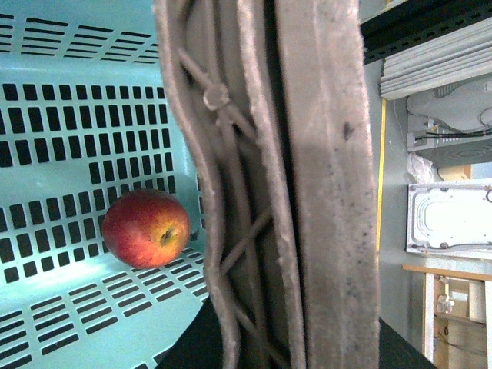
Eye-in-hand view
(1) Set the gripper width for the apple near (147, 227): how wide is it, in inches? Reply in plain English.
Solution: A gripper closing on the apple near (147, 227) needs an opening of about 2.8 in.
(2) The apple near (147, 227) is how far from the camera, in inches? Reply in plain English.
Solution: The distance between the lens and the apple near (147, 227) is 9.8 in.
